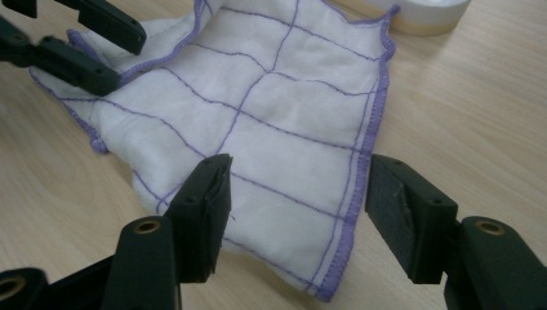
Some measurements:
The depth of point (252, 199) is 0.17 metres.
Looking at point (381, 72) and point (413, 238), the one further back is point (381, 72).
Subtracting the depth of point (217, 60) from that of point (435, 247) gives -0.15 metres.
